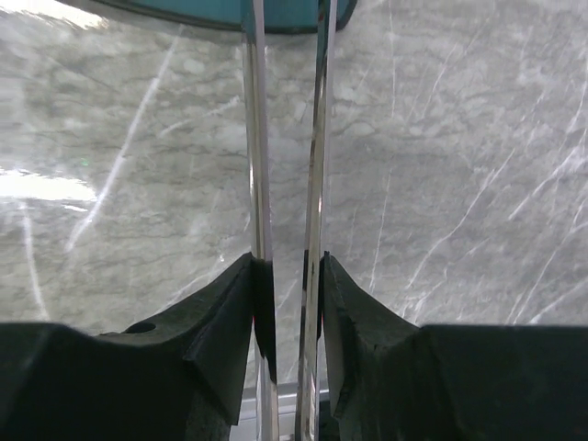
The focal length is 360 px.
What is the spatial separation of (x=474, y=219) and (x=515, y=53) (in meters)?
0.119

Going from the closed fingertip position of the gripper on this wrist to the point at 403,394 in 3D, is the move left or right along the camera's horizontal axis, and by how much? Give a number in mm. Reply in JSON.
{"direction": "right", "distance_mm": 16}

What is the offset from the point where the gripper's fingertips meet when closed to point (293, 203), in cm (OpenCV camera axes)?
(0.1, -2.8, 7.5)

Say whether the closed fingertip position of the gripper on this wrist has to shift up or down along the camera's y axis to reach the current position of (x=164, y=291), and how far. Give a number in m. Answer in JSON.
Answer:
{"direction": "down", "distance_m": 0.025}

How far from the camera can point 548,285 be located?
1.118ft

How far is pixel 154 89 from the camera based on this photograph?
17.8 cm

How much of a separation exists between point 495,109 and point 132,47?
23.4cm

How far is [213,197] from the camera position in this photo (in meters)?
0.205

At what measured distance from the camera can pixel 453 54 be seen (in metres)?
0.229

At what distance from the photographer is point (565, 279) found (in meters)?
0.347

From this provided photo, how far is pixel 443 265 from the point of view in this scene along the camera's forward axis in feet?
0.932

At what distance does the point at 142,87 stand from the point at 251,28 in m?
0.061

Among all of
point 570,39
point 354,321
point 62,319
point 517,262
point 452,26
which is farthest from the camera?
point 517,262

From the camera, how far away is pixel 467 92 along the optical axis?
0.242m

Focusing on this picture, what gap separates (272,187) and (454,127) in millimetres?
134

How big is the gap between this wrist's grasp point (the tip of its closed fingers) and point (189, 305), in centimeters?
6.2

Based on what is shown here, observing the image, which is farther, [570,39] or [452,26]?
[570,39]

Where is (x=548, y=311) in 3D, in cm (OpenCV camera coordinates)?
(24.6, 9.3, 35.5)

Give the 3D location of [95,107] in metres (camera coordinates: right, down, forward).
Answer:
(-0.099, -0.054, 0.172)

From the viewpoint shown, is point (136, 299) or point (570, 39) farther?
point (570, 39)

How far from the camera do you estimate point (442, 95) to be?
9.27 inches

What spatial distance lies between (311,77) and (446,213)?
0.468 feet

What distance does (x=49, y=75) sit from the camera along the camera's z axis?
0.162 m

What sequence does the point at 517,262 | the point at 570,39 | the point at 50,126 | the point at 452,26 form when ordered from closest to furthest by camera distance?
the point at 50,126, the point at 452,26, the point at 570,39, the point at 517,262

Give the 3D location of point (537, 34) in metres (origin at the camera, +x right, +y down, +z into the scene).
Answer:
(0.164, -0.127, 0.247)

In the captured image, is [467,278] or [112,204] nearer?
[112,204]

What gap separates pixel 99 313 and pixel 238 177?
111mm
